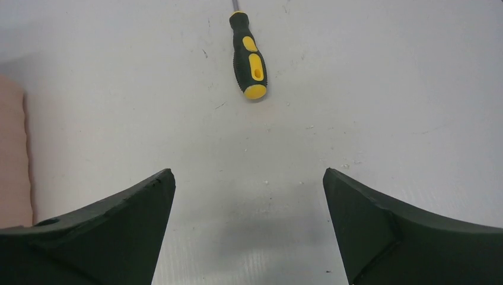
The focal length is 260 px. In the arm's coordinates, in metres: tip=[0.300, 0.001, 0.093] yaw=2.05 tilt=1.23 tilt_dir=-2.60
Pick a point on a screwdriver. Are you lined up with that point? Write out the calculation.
Screwdriver: at (250, 56)
Where the gripper would land, going straight down: (266, 194)
Offset right in the image ≈ -0.008 m
Offset up in the image ≈ 0.120 m
Image right, in the arm's axes = (cos(yaw), sin(yaw)) = (cos(2.05), sin(2.05)) = (-0.461, 0.887)
Image up, in the arm's axes = (-sin(yaw), cos(yaw)) = (-0.887, -0.461)
Move = offset right × image right + offset up × image up = -0.008 × (-0.461, 0.887) + 0.120 × (-0.887, -0.461) = (-0.103, -0.062) m
Goal = tip + move = (0.300, 0.001) + (-0.103, -0.062) = (0.197, -0.061) m
Length of the move = √((-0.103)² + (-0.062)²) = 0.120 m
Lined up (within 0.02 m)? 0.120 ≥ 0.02, so no
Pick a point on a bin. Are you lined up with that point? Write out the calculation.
Bin: at (11, 154)
Where the gripper would land, going straight down: (266, 194)
Offset right in the image ≈ -0.242 m
Offset up in the image ≈ 0.041 m
Image right, in the arm's axes = (cos(yaw), sin(yaw)) = (cos(2.05), sin(2.05)) = (-0.461, 0.887)
Image up, in the arm's axes = (-sin(yaw), cos(yaw)) = (-0.887, -0.461)
Move = offset right × image right + offset up × image up = -0.242 × (-0.461, 0.887) + 0.041 × (-0.887, -0.461) = (0.075, -0.234) m
Goal = tip + move = (0.300, 0.001) + (0.075, -0.234) = (0.375, -0.233) m
Length of the move = √(0.075² + (-0.234)²) = 0.246 m
Lined up (within 0.02 m)? 0.246 ≥ 0.02, so no
